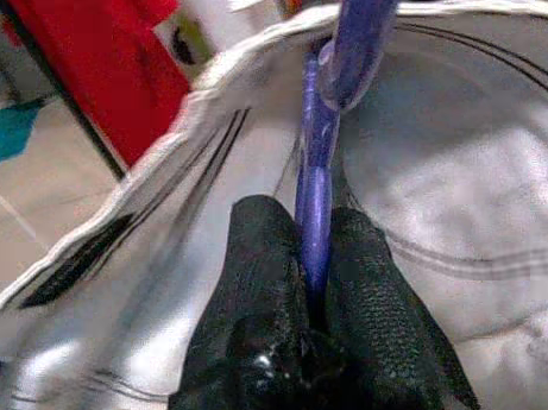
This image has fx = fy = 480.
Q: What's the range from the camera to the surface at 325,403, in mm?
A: roughly 62mm
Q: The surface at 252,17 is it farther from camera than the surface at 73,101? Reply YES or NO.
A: NO
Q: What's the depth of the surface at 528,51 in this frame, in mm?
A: roughly 93mm
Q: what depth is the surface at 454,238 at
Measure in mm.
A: roughly 138mm
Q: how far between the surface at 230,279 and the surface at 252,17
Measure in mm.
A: roughly 657mm
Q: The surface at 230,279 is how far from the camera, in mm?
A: roughly 69mm
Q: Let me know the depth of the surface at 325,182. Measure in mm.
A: roughly 81mm
